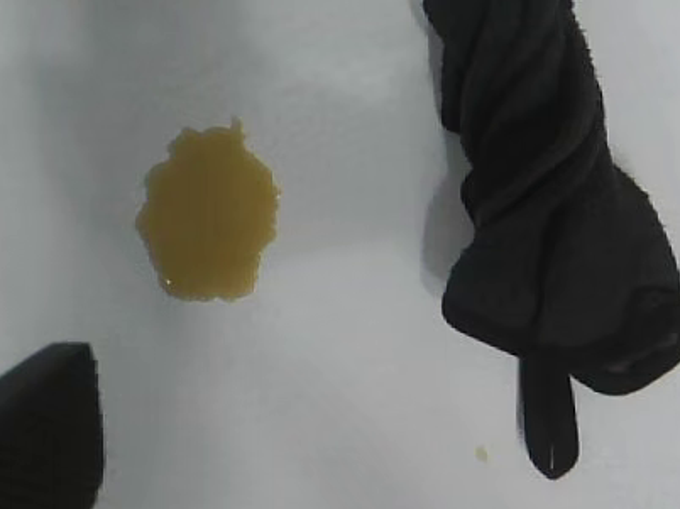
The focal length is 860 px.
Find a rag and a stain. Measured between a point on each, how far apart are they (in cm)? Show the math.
Rag: at (545, 181), depth ≈ 23.6 cm
Stain: at (208, 213), depth ≈ 29.0 cm
Offset in the image plane ≈ 10.4 cm
Depth offset = 29.0 - 23.6 = 5.4 cm
Distance = √(offset in the image plane² + depth offset²) = √(10.4² + 5.4²) = 11.7 cm
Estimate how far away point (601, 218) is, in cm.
23.7
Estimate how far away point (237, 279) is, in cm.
28.9
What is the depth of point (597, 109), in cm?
24.0
